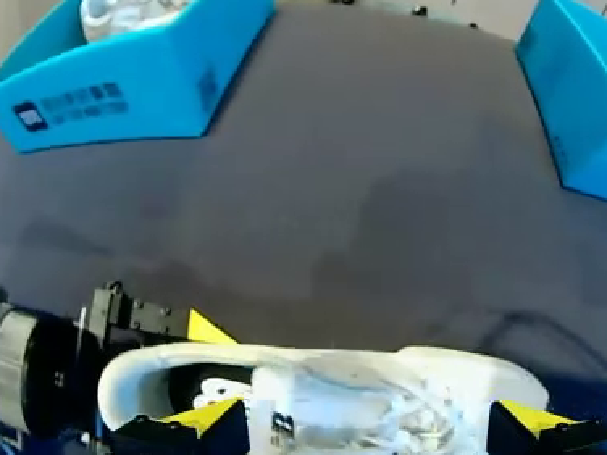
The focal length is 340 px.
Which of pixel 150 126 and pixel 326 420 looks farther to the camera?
pixel 150 126

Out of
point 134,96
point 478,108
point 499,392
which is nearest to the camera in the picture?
point 499,392

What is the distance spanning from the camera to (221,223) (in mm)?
306

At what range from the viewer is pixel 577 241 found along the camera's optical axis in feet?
0.91

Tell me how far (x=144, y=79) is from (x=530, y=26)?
1.737 ft

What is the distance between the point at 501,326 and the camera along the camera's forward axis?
0.805 ft

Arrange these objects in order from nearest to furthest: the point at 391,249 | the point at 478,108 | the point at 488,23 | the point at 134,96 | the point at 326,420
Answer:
1. the point at 326,420
2. the point at 391,249
3. the point at 134,96
4. the point at 478,108
5. the point at 488,23

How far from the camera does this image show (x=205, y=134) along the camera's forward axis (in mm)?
359

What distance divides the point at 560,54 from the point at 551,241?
255 mm

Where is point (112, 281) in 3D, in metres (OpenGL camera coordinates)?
(-0.187, -0.043, -0.289)

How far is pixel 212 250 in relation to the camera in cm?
29.4

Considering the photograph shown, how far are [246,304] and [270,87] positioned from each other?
25.9 cm

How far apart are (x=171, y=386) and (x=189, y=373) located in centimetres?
1.7

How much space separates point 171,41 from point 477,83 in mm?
373

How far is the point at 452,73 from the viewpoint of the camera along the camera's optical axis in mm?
400

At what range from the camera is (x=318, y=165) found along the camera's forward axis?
329 mm

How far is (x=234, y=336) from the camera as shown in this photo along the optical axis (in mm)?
259

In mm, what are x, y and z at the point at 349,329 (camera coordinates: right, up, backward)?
(35, -80, -255)

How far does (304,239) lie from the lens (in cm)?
29.3

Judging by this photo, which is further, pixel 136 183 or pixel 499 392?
pixel 136 183

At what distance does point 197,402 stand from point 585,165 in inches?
16.70

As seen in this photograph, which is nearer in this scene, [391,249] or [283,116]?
[391,249]

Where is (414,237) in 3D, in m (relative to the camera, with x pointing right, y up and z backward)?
(0.097, -0.008, -0.288)
